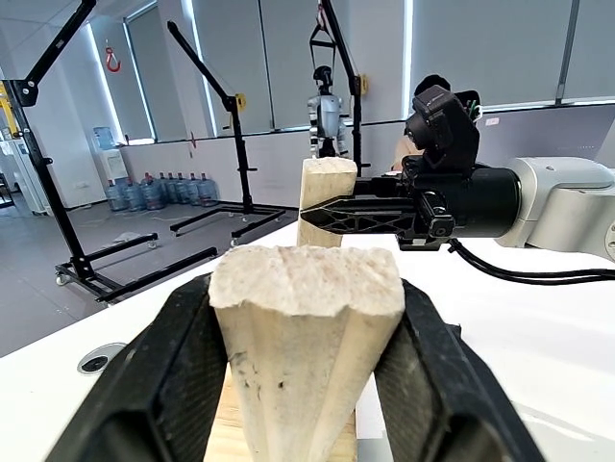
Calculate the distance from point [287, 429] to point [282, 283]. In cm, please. It comes to 5.4 cm.
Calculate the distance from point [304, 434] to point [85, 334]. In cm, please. It comes to 40.2 cm.
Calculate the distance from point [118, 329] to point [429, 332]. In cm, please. It comes to 42.8 cm.
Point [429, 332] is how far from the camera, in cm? 6.0 cm, roughly.
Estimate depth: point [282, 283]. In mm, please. Its depth is about 67 mm.
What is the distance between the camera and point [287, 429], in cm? Close to 9.1 cm.
